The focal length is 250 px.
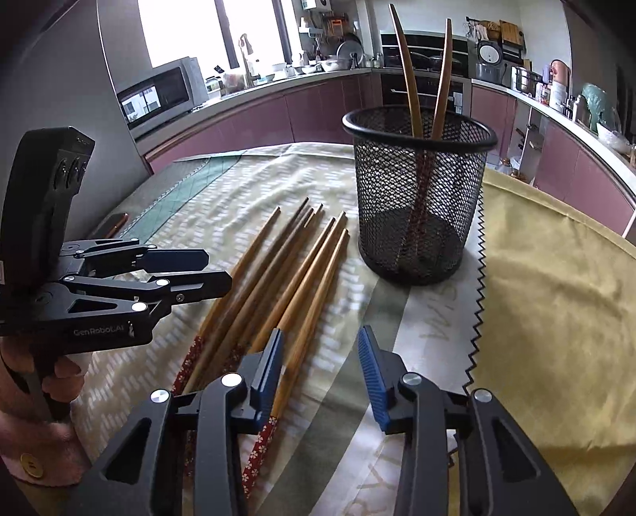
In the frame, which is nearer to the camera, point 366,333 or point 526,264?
point 366,333

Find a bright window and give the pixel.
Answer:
[179,28]

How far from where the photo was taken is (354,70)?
136.6cm

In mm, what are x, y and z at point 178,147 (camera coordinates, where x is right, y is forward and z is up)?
(-442, 596, 399)

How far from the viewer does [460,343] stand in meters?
0.122

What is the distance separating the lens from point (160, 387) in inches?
5.05

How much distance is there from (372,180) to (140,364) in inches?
8.09

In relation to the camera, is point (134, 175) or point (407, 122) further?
point (134, 175)

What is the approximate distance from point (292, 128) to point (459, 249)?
120.0 cm

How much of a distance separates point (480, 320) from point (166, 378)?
21.2cm

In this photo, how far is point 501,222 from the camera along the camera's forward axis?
0.179 m

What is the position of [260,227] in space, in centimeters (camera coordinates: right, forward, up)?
(-5.6, 22.3, 4.5)

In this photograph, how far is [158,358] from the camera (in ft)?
0.472

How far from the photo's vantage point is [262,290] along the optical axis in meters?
0.166

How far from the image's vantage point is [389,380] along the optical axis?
7.9cm

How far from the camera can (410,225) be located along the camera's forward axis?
12.6cm

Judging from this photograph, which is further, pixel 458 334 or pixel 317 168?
pixel 317 168

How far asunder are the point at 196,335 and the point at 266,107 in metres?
1.062
